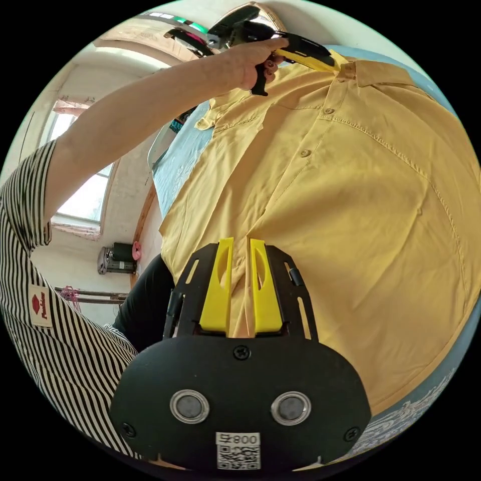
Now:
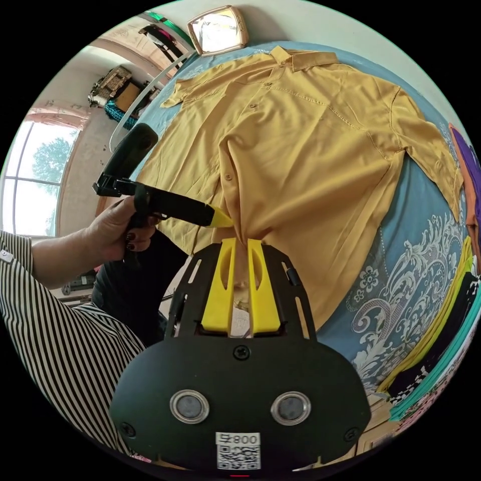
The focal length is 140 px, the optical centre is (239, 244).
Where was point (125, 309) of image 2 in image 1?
[143, 348]
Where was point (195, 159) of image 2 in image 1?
[217, 232]
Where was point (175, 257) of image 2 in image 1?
hidden
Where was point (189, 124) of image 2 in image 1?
[217, 167]
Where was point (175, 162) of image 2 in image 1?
[198, 223]
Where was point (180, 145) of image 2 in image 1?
[205, 197]
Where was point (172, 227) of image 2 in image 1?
hidden
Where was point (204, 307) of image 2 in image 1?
on the gripper
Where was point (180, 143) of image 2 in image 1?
[205, 194]
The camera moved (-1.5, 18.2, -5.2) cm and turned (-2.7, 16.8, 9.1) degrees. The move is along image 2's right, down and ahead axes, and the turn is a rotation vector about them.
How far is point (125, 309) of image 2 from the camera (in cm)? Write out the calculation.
Same point in image 1: (143, 348)
Lens distortion: too large to triangulate
Depth by eye: about 27.7 cm
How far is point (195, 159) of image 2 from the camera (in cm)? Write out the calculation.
Same point in image 1: (217, 232)
Lens distortion: too large to triangulate
Depth by eye: about 29.5 cm
